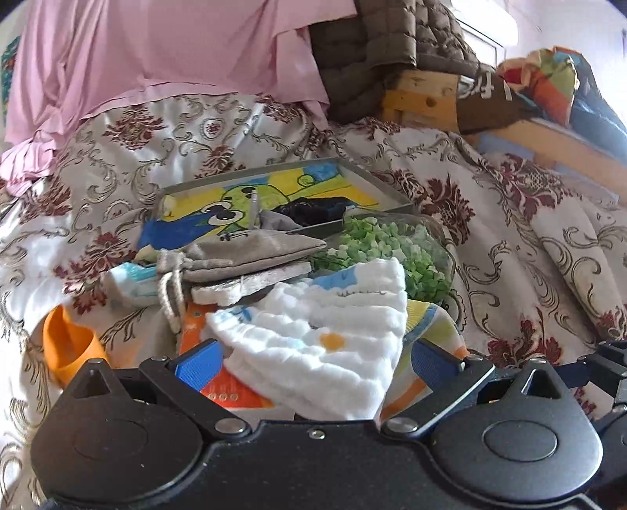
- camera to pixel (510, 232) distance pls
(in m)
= 0.333
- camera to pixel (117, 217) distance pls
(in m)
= 0.382
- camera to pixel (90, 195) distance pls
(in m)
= 0.399
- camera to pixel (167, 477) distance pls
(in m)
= 0.039
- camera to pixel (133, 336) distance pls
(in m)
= 0.216
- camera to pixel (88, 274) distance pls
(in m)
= 0.286
